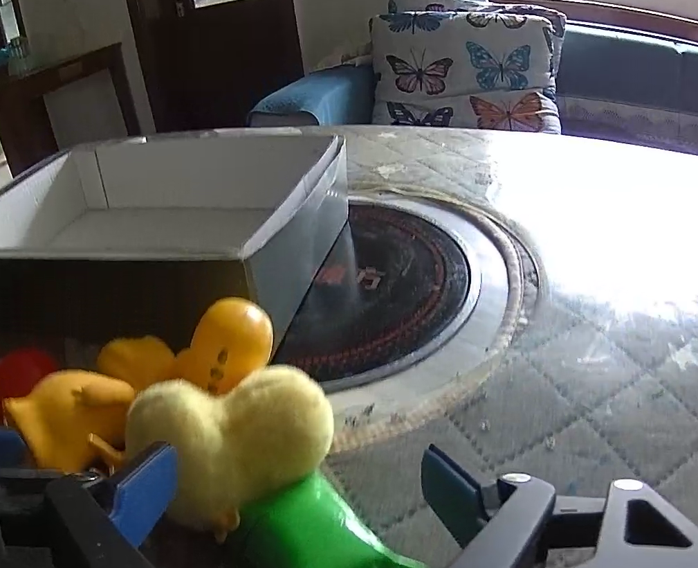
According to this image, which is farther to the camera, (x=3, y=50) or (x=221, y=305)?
(x=3, y=50)

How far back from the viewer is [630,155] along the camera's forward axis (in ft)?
1.695

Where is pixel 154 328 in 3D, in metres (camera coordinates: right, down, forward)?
(-0.110, 0.025, 0.277)

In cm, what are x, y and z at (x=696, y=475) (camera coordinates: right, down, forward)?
(16.3, 8.2, 18.4)

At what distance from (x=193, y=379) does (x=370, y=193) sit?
0.301m

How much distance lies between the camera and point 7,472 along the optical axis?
12.5 cm

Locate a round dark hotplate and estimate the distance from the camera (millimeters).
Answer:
[404, 291], 332 millimeters

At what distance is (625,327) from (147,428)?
262mm

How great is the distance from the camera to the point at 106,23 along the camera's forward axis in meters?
2.160

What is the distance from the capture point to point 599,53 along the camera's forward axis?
1530 mm

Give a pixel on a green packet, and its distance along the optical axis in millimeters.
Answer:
(321, 533), 157 millimeters

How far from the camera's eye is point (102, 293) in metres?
0.270

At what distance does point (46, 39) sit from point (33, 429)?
9.766 ft

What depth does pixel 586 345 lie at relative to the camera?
10.48 inches

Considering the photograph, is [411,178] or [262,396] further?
[411,178]

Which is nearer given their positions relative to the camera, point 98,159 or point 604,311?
point 604,311

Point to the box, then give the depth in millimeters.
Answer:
(106,277), 261 millimeters

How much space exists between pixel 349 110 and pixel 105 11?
5.246ft

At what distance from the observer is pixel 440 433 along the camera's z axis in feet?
0.743

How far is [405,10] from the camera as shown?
1622 millimetres

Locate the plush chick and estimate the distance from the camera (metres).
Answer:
(231,436), 0.172 metres
